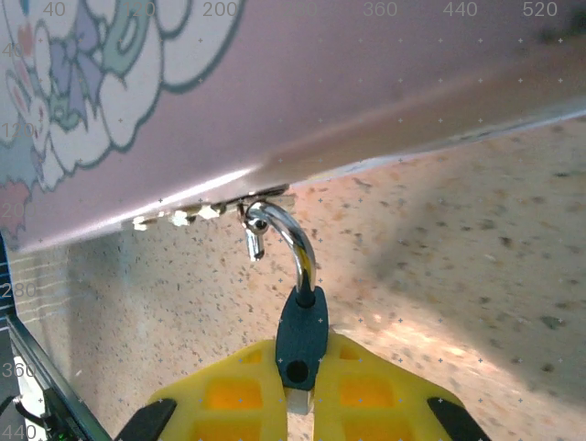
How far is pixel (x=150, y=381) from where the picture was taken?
9.6 inches
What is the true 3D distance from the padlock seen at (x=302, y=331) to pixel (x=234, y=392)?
0.7 inches
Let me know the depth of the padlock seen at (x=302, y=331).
3.2 inches
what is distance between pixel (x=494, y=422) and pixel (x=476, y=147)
2.9 inches
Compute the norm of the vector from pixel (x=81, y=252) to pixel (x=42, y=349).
10.4 inches
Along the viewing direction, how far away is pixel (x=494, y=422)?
3.8 inches
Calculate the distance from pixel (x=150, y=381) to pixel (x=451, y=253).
9.0 inches
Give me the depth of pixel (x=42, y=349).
18.2 inches
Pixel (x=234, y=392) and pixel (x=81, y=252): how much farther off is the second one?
8.8 inches
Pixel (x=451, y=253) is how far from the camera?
3.8 inches
